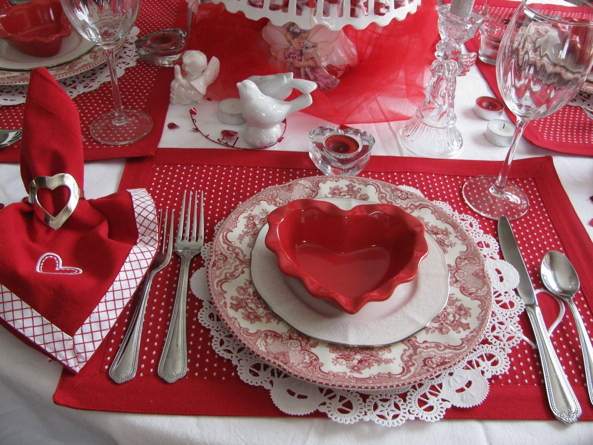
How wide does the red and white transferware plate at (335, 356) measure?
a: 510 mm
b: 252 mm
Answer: b
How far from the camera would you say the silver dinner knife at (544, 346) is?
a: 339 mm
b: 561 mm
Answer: b
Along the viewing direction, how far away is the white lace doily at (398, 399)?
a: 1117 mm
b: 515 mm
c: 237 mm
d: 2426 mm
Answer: b
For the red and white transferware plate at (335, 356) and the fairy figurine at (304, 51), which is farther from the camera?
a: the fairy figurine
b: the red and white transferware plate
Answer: a
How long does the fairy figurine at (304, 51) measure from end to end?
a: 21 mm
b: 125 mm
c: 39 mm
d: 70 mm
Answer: b
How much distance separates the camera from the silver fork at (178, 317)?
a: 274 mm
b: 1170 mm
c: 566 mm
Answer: c
